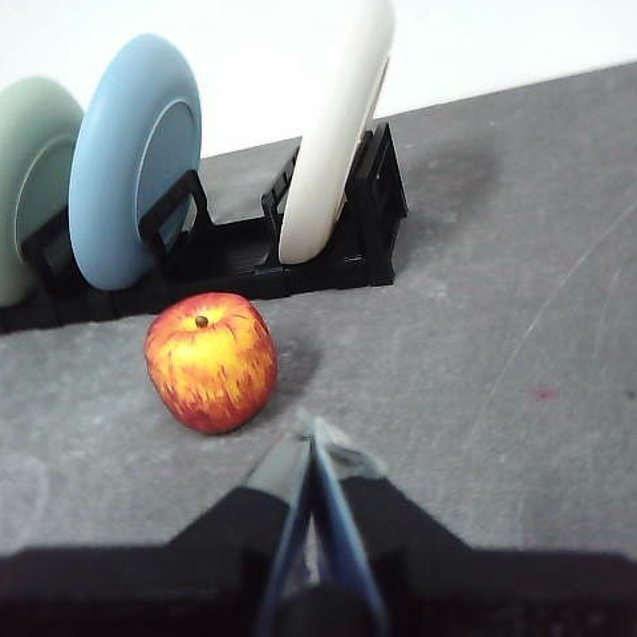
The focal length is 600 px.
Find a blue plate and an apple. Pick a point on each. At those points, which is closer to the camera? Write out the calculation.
Blue plate: at (130, 158), depth ≈ 40.1 cm
Apple: at (209, 361), depth ≈ 30.5 cm
Compare the depths: 30.5 < 40.1
Closer: apple
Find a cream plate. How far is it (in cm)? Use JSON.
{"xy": [336, 134], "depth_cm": 34.3}
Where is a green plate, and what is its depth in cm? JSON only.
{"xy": [3, 185], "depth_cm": 43.3}
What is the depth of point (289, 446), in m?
0.113
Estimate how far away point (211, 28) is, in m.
0.737
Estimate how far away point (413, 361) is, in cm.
34.5
